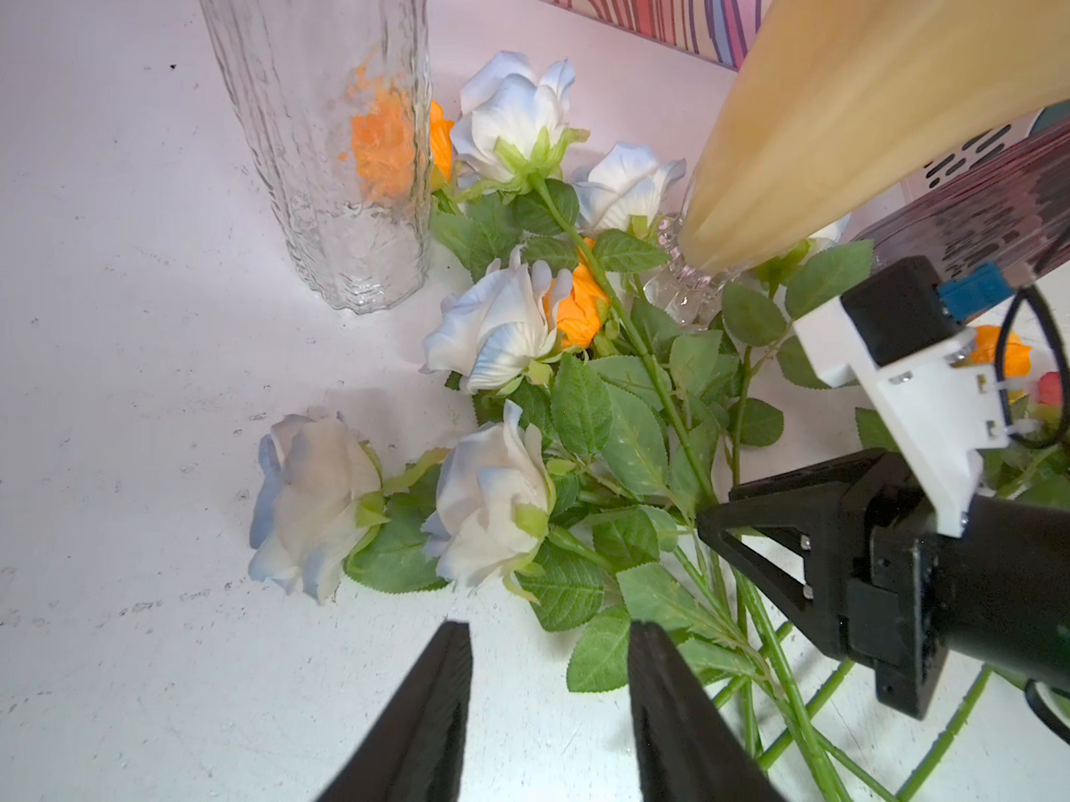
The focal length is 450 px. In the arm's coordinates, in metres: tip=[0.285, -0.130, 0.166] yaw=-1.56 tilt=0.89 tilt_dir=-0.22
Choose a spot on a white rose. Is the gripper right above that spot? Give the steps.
White rose: pixel (319, 469)
Going straight down, the gripper lands at: (464, 615)
Gap right in the image ≈ -0.069 m
Gap up in the image ≈ 0.054 m
Image right, in the arm's axes = (cos(yaw), sin(yaw)) = (cos(-1.56), sin(-1.56)) = (0.011, -1.000)
Image up, in the arm's axes = (-sin(yaw), cos(yaw)) = (1.000, 0.011)
Move = gap right × image right + gap up × image up = -0.069 × (0.011, -1.000) + 0.054 × (1.000, 0.011) = (0.053, 0.070) m
Goal = tip + move = (0.285, -0.130) + (0.053, 0.070) = (0.338, -0.060) m
Distance to move = √(0.053² + 0.070²) = 0.088 m
Lined up (within 0.02 m)? 0.088 ≥ 0.02, so no
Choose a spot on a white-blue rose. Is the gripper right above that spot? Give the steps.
White-blue rose: pixel (622, 188)
Going straight down, the gripper lands at: (464, 615)
Gap right in the image ≈ 0.078 m
Gap up in the image ≈ 0.234 m
Image right, in the arm's axes = (cos(yaw), sin(yaw)) = (cos(-1.56), sin(-1.56)) = (0.011, -1.000)
Image up, in the arm's axes = (-sin(yaw), cos(yaw)) = (1.000, 0.011)
Move = gap right × image right + gap up × image up = 0.078 × (0.011, -1.000) + 0.234 × (1.000, 0.011) = (0.235, -0.075) m
Goal = tip + move = (0.285, -0.130) + (0.235, -0.075) = (0.520, -0.205) m
Distance to move = √(0.235² + (-0.075)²) = 0.247 m
Lined up (within 0.02 m)? 0.247 ≥ 0.02, so no
